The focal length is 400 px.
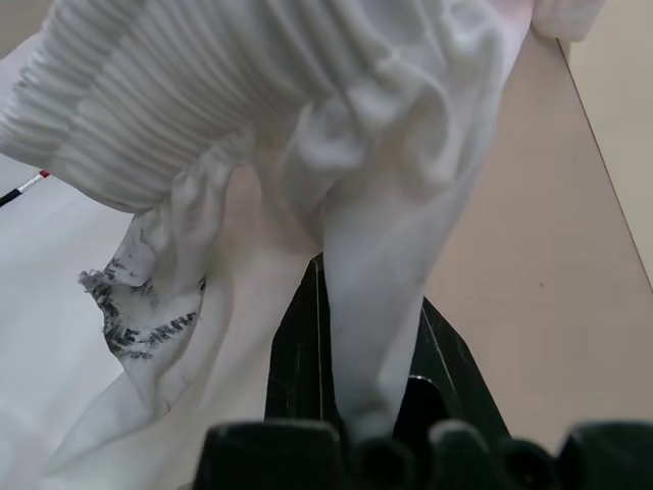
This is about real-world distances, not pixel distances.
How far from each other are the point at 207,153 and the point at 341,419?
0.162ft

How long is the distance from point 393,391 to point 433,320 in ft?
0.047

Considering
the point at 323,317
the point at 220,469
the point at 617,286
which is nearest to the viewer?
the point at 220,469

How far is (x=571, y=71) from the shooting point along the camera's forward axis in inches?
10.19

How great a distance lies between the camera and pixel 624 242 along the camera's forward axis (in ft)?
0.825

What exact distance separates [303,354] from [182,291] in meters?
0.036

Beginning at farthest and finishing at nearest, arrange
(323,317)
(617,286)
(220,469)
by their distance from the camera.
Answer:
(617,286)
(323,317)
(220,469)

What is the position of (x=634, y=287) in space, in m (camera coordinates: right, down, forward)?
(0.191, 0.027, 0.248)

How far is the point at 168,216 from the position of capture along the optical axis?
0.250ft

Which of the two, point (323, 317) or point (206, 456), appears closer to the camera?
point (206, 456)

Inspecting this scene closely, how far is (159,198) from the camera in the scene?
0.075 m

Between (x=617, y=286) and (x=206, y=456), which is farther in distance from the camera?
(x=617, y=286)

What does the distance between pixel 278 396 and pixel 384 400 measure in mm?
16

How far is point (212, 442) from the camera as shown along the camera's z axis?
0.147 ft

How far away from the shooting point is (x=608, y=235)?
249 millimetres

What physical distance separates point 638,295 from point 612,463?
0.859ft

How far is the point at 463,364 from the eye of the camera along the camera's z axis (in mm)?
62

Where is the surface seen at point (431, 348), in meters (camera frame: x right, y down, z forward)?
(0.016, 0.016, 0.063)

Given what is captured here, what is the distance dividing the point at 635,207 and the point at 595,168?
0.121 feet

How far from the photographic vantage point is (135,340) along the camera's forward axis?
3.24 inches

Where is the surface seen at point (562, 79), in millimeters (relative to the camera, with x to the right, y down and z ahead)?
(152, -106, 258)

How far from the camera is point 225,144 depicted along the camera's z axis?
0.231ft
